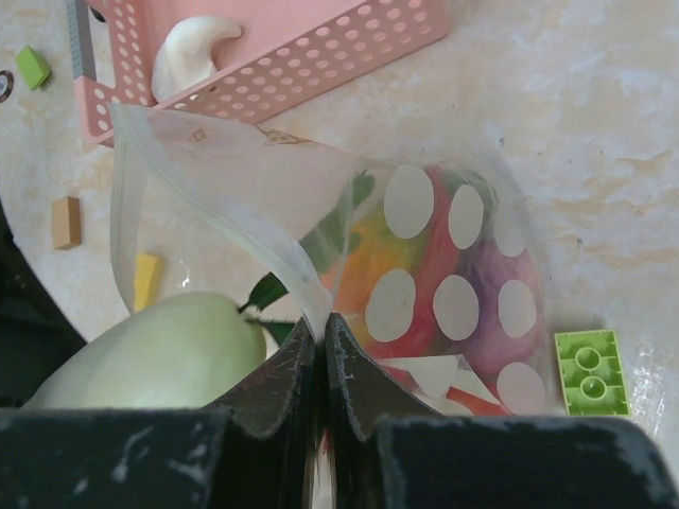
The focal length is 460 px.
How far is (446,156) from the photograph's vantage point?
0.328m

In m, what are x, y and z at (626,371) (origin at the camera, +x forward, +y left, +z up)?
(0.269, -0.169, -0.069)

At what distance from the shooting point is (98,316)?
435mm

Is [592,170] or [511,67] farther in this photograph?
[511,67]

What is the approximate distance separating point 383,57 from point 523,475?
35.1 centimetres

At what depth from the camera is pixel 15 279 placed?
16.7 centimetres

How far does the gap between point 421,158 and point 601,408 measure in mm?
195

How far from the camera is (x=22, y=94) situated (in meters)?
0.528

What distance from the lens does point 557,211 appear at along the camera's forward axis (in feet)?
0.968

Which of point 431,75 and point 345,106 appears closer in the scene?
point 431,75

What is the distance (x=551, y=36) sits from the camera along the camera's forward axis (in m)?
0.311

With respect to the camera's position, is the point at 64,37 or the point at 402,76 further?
the point at 64,37

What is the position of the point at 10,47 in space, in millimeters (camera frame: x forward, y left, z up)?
(550, 402, 253)

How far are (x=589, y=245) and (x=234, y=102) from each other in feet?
0.873

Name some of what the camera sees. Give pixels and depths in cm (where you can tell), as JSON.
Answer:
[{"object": "green brick", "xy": [591, 372], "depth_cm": 26.0}, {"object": "dotted clear bag", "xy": [447, 255]}, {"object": "zipper strip", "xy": [236, 228]}, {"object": "pink basket", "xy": [330, 64], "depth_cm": 33.1}]

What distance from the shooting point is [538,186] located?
0.302 m

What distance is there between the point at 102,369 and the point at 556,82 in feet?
1.026

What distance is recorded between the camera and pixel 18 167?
0.513 meters
